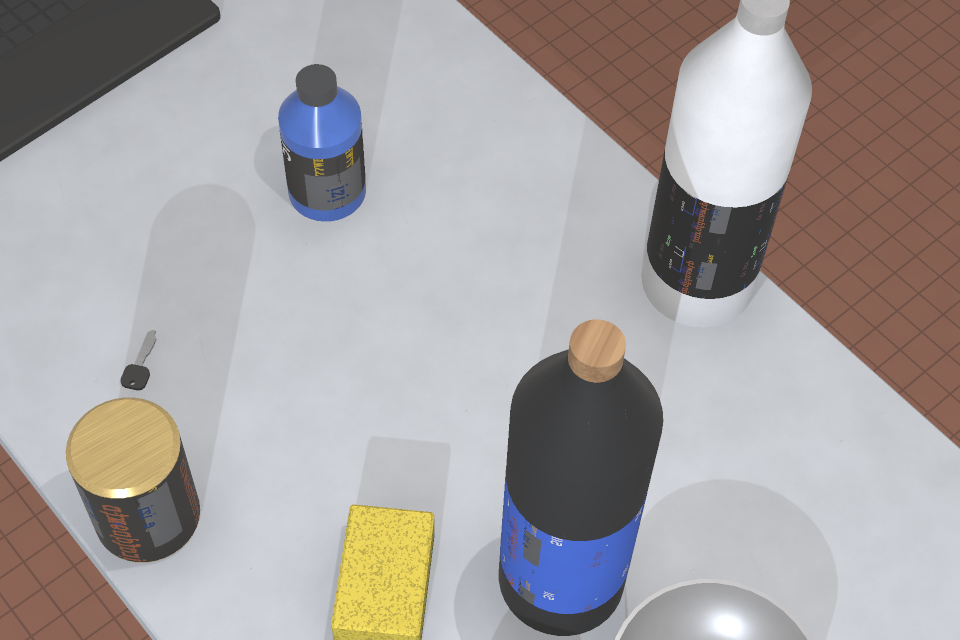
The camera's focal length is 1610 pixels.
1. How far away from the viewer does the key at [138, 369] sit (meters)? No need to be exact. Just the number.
1.20
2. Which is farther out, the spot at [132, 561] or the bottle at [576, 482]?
spot at [132, 561]
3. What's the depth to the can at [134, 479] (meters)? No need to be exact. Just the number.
1.03
